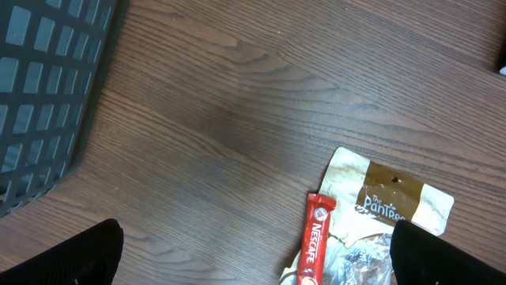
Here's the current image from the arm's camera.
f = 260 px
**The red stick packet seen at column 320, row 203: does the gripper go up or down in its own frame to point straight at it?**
down

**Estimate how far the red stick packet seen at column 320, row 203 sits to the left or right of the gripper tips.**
right: 8.0 cm

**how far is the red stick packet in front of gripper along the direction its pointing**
17.4 cm

